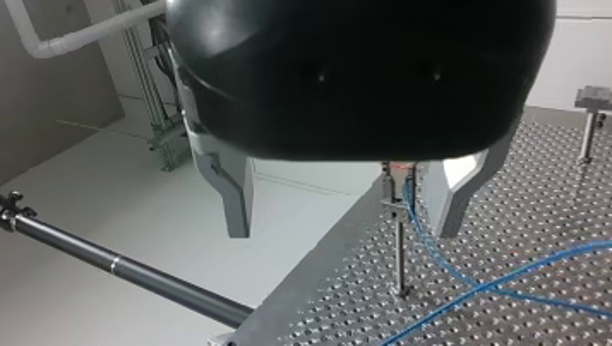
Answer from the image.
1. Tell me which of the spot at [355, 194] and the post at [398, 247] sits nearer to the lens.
The post at [398, 247]
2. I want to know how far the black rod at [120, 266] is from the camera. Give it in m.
Roughly 0.72 m
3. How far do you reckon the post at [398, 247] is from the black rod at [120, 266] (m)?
Roughly 0.40 m
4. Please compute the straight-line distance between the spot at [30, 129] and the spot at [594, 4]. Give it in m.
Roughly 2.43 m
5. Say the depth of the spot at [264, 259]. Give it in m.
Roughly 1.78 m
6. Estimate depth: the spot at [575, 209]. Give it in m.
Roughly 0.67 m
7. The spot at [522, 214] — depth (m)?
Roughly 0.67 m
